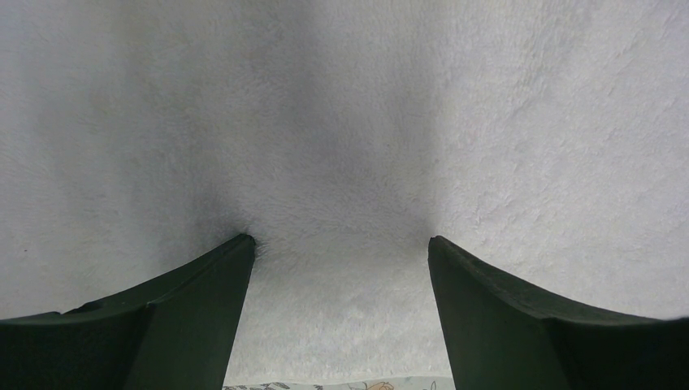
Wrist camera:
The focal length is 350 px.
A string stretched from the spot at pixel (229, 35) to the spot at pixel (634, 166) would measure 18.9 centimeters.
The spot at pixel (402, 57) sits 13.2 centimeters from the camera.
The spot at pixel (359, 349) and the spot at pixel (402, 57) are 14.2 centimeters apart.
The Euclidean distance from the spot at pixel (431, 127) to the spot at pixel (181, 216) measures 10.7 centimeters.
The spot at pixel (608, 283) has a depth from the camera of 19.0 centimeters.
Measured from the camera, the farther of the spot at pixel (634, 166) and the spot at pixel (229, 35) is the spot at pixel (634, 166).
